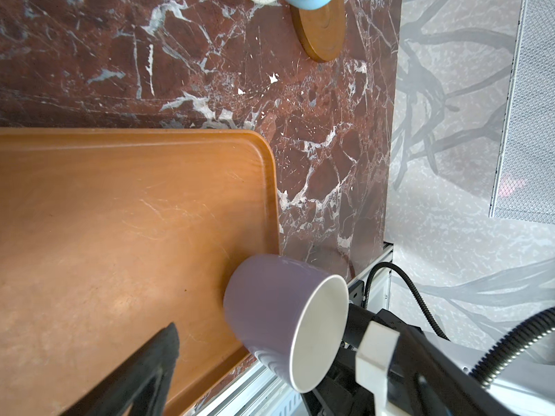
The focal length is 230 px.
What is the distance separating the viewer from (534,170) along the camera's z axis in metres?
0.43

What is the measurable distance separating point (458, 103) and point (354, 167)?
0.32 m

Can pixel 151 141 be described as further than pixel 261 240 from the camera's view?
No

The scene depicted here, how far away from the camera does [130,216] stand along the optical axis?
0.557 feet

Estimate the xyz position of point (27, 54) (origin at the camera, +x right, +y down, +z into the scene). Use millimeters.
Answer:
(-131, -76, 129)

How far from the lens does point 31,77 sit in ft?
0.43

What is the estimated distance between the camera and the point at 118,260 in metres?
0.17

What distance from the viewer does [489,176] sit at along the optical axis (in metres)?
0.49

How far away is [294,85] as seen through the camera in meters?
0.28

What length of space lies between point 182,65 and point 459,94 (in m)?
0.60

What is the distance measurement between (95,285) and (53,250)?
0.03 metres

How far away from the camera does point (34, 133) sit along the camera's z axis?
0.407ft

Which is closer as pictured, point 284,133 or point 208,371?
point 208,371

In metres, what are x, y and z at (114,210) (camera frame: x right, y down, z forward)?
(-0.109, 0.002, 0.163)

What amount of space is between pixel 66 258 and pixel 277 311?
0.14m

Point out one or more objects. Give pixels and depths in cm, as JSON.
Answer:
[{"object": "lavender cup", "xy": [265, 309], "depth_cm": 18.3}]

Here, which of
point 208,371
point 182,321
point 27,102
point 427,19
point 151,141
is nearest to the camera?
point 27,102

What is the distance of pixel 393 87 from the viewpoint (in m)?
0.52
